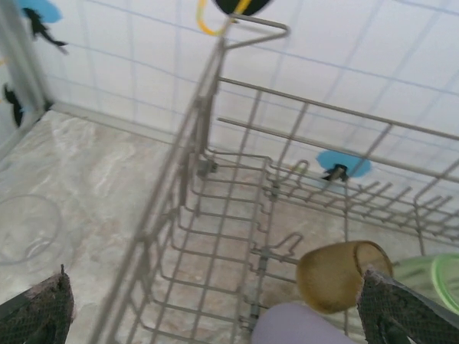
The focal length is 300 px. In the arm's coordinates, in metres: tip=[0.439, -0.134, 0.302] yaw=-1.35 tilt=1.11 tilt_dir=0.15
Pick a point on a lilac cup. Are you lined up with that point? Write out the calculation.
Lilac cup: at (306, 342)
Spot straight below the gripper: below the picture
Gap right in the picture ≈ 0.092 m
Gap up in the picture ≈ 0.009 m
Picture right, in the arm's axes = (cos(yaw), sin(yaw)) = (cos(-1.35), sin(-1.35)) = (0.219, -0.976)
Picture up, in the arm's axes = (-sin(yaw), cos(yaw)) = (0.976, 0.219)
Move = gap right × picture right + gap up × picture up = 0.092 × (0.219, -0.976) + 0.009 × (0.976, 0.219) = (0.029, -0.088) m
New position = tip + move = (0.439, -0.134) + (0.029, -0.088) = (0.468, -0.222) m
Distance to move = √(0.029² + (-0.088)²) = 0.093 m
Lined up (within 0.02 m)? 0.093 ≥ 0.02, so no
